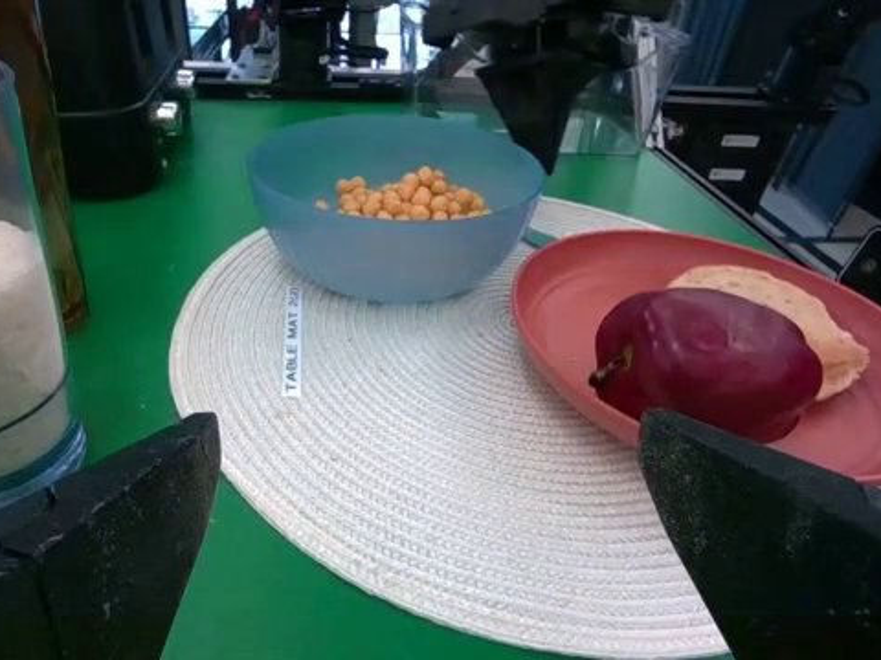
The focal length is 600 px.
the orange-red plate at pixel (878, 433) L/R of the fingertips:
Right.
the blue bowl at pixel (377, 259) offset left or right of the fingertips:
Left by 1.1 cm.
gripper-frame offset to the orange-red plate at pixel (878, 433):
Right by 21.2 cm / down by 7.4 cm / forward by 13.4 cm.
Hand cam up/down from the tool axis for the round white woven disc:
Down.
